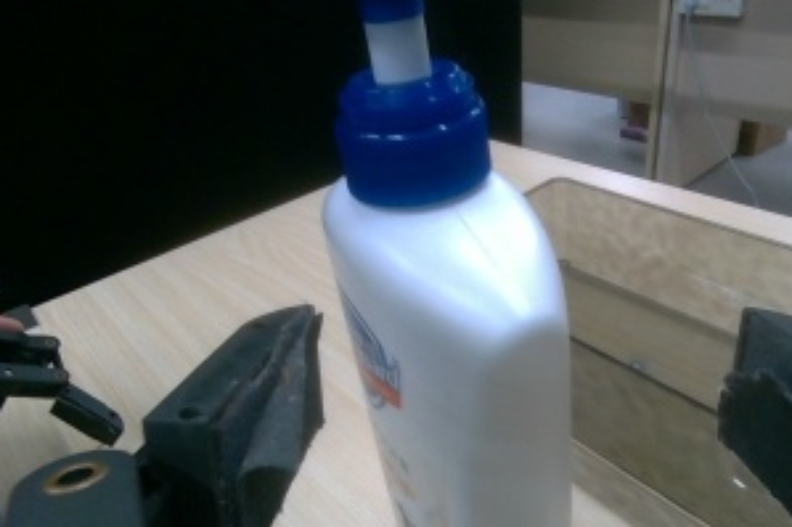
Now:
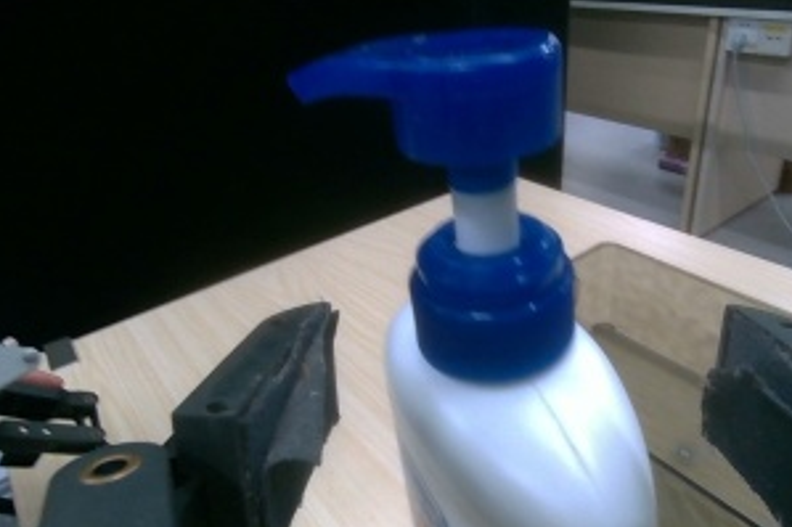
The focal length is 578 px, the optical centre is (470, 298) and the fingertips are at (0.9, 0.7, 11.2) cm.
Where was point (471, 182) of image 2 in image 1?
[380, 12]
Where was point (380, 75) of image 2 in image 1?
out of view
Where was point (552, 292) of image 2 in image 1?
[462, 117]
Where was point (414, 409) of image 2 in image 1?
[350, 252]
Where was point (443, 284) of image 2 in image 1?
[364, 111]
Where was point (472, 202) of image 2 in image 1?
[384, 33]
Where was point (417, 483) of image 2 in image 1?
[358, 326]
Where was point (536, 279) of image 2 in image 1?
[445, 99]
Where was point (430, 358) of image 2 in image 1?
[357, 194]
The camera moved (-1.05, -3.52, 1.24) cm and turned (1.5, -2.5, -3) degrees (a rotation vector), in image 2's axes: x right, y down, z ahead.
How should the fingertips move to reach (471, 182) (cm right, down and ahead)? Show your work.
In image 1: (380, 12)
Lens distortion: small
Without the rotation = (380, 12) rotated by (-1.5, 2.5, 3) degrees = (421, 28)
Parallax in y = 28 - 182 = -154 px
Pixels from centre = 28 - 298 = -270 px
Depth = (focal length * move down - pixels from centre * move ahead) / parallax = (578 * (-3.52) - (-270) * 1.24) / (-154) = (-2034.56 - (-334.8)) / (-154) = -1699.76 / (-154) = 11.0 cm
Right of the camera = (x - centre x) * depth / focal length = (471 - 470) * 11.0 / 578 = 0.0 cm
Down from the camera = (y - centre y) * depth / focal length = (182 - 298) * 11.0 / 578 = -2.2 cm
Offset = (right, down, depth) - fingertips = (0.0, -2.2, 11.0) - (0.9, 0.7, 11.2) = (-0.9, -2.9, -0.2) cm
Between the fingers? no
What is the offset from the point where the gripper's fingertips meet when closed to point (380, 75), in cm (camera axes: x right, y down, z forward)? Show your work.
In image 1: out of view, so can't triangulate
Depth by eye: about 9.7 cm
Right of the camera = (x - centre x) * depth / focal length = (380 - 470) * 9.7 / 578 = -1.5 cm
Down from the camera = (y - centre y) * depth / focal length = (75 - 298) * 9.7 / 578 = -3.7 cm
Offset = (right, down, depth) - fingertips = (-1.5, -3.7, 9.7) - (0.9, 0.7, 11.2) = (-2.4, -4.4, -1.5) cm
Between the fingers? no
